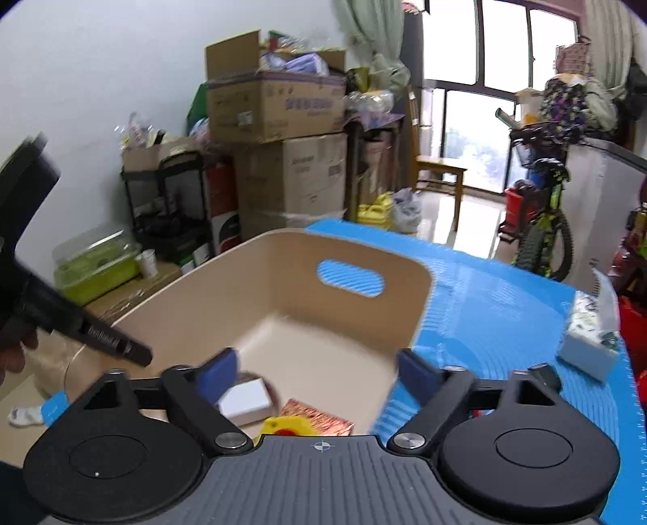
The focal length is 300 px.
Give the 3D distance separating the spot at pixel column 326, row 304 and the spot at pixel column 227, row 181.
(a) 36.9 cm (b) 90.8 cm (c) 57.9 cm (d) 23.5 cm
(b)

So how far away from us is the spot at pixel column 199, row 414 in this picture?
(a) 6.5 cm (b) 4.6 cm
(a)

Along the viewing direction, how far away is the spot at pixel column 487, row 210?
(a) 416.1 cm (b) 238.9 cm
(b)

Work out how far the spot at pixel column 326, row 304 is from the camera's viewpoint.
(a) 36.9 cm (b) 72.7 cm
(a)

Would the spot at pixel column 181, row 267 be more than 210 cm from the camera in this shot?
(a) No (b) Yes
(a)

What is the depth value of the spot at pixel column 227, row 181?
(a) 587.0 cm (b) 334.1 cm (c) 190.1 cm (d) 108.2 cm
(d)

